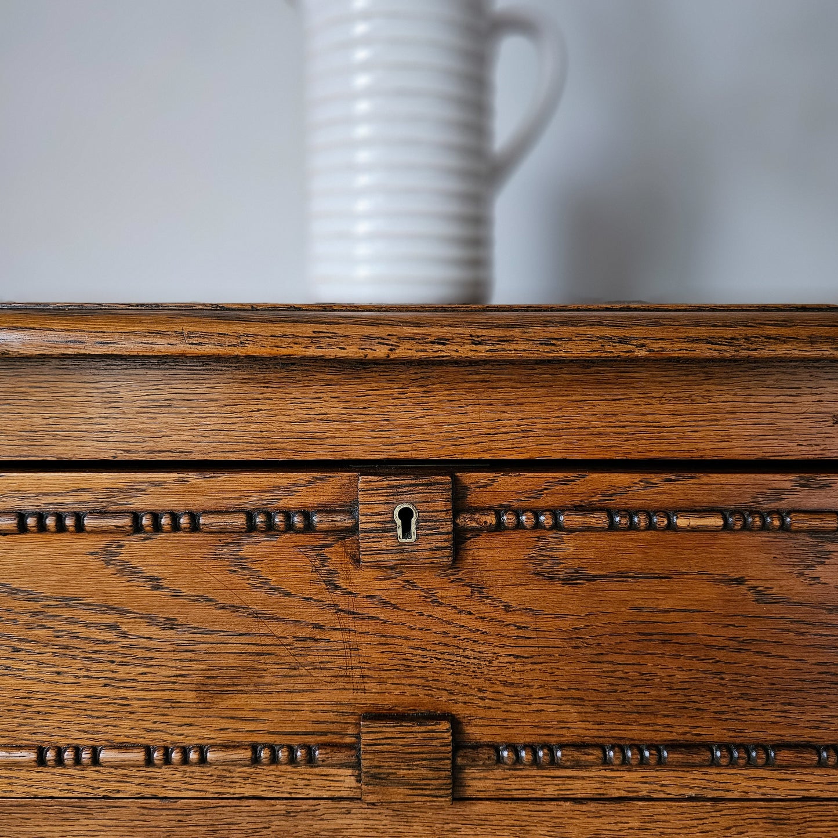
Wider than 28 mm? I mean the raised wooden block seen at (405, 519). Yes or no?
Yes.
Jaw opening for the pitcher handle seen at (546, 82), in mm? Tell me briefly.
About 56 mm across.
How far is the raised wooden block seen at (405, 519) from me, looking through this camera, in mm? Tell me briefly.
511 mm or so.
What's the span of the pitcher handle seen at (546, 82) along its longest direction, in mm? Tell me briefly.
Maybe 118 mm.
Compute the depth of the pitcher handle seen at (546, 82) in camera coordinates. I need it in mm. Tell me briefly.
Its depth is about 654 mm.
